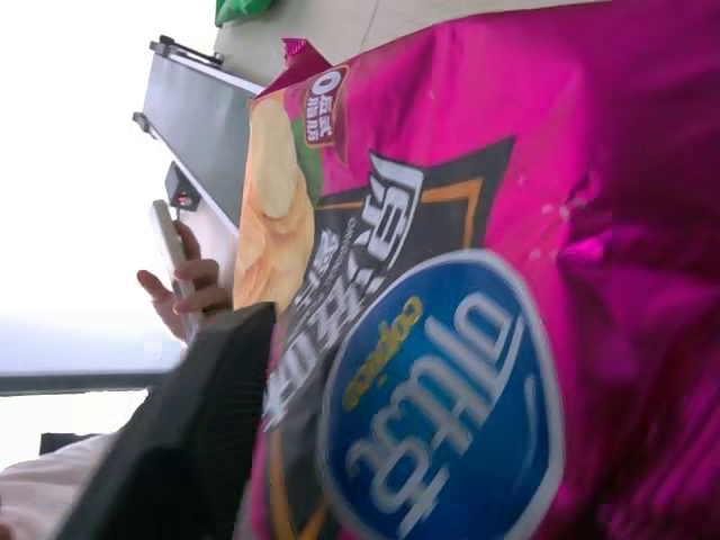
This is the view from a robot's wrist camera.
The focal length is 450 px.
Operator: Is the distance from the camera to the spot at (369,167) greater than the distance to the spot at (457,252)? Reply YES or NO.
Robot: YES
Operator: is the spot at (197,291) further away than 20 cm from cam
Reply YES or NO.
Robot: YES
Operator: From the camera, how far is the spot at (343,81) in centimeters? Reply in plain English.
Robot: I'd estimate 11.8 cm.
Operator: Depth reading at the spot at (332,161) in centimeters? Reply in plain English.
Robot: Its depth is about 12.2 cm.
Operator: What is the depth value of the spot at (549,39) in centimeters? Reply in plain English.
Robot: It's about 7.1 cm away.
